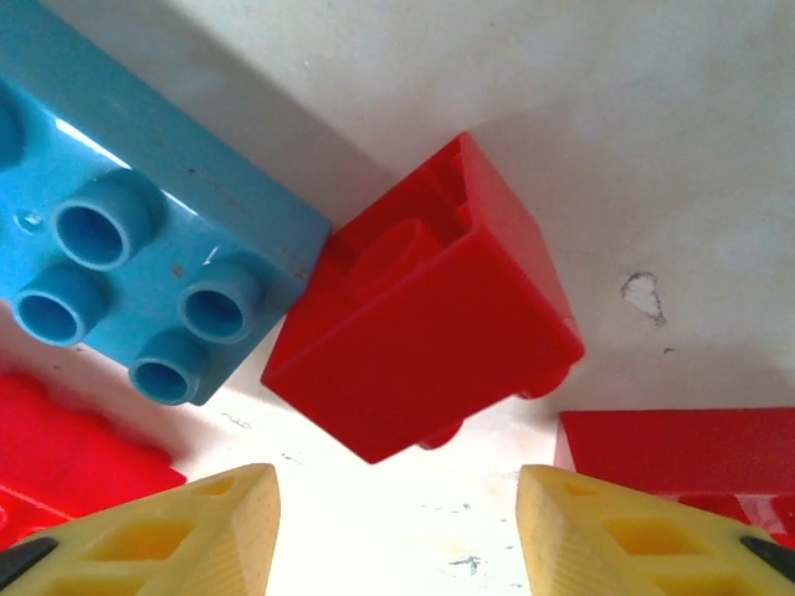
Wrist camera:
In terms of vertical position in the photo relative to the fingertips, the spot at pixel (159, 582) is further down.
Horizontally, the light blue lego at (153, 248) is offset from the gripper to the left.
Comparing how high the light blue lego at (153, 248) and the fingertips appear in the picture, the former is higher.
